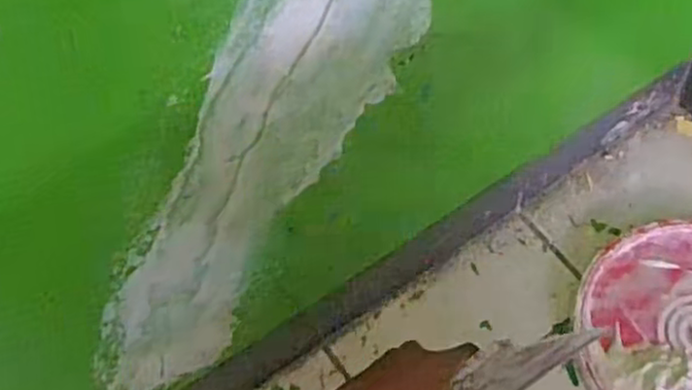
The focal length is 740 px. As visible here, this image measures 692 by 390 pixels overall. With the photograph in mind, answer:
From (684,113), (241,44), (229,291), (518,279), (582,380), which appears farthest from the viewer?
(684,113)

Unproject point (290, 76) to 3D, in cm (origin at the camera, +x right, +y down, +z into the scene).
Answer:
(-3.7, -8.0, 51.2)

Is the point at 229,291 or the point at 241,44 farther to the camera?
the point at 229,291

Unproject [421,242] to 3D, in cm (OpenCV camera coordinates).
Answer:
(8.7, 5.5, 85.3)

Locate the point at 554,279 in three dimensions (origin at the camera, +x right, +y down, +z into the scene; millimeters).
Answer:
(251, 102, 872)

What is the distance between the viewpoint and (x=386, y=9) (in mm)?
519

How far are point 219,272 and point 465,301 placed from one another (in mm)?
346

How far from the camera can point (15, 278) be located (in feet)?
3.206

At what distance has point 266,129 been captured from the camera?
0.539m

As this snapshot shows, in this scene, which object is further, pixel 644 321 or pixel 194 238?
pixel 644 321

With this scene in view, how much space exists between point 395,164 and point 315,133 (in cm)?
27.2

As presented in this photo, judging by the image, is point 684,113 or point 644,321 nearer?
point 644,321

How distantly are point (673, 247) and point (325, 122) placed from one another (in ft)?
1.690

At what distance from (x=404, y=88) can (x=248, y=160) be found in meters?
0.306

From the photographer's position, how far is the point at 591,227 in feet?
2.958

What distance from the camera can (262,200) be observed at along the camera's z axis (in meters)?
0.600

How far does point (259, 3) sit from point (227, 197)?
0.565 ft

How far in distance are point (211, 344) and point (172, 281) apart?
12.2 cm

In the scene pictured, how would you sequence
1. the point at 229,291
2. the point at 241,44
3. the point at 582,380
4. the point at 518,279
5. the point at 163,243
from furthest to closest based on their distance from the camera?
the point at 518,279 > the point at 582,380 > the point at 229,291 > the point at 163,243 > the point at 241,44

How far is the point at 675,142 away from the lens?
95.5 centimetres

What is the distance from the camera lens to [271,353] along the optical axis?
834 millimetres

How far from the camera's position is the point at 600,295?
84.3cm

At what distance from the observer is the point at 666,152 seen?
3.117ft
